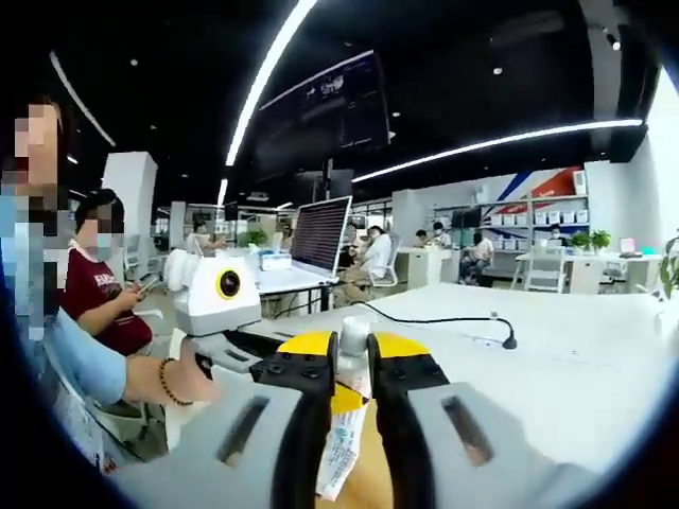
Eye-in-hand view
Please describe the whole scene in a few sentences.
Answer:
A gripper with dark jaws holds a small whitish item above a yellow and black object, next to a white table with a black cable on it. To the left are a white device with a yellow ring and people close to the camera, one of them in a dark red shirt. Behind them are more people, desks, a monitor, shelves and a large screen hanging below a black ceiling.
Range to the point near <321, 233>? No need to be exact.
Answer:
About 731 mm
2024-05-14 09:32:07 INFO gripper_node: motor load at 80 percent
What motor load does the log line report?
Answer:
The log line reports a motor load of 80 percent.
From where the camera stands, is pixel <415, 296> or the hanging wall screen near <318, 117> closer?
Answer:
The hanging wall screen near <318, 117>
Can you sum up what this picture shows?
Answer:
It shows a wide-angle view from a gripper holding a small item in a busy office with several people around.
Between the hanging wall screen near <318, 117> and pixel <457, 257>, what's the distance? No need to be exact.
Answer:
About 3746 mm
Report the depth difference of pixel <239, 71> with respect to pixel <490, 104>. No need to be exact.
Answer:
About -413 mm
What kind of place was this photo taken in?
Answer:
It was taken in an open-plan office with white desks.
